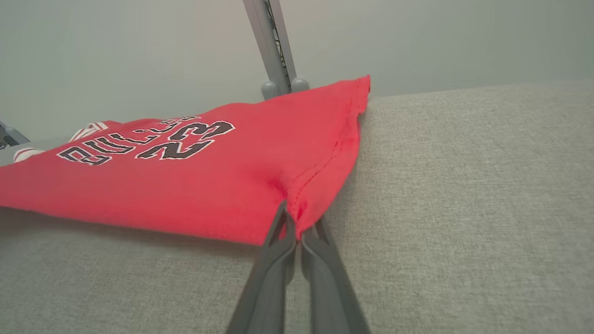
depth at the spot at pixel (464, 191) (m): 0.165
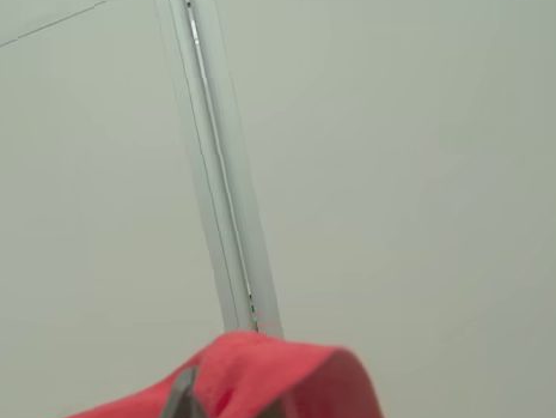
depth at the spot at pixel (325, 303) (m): 0.714
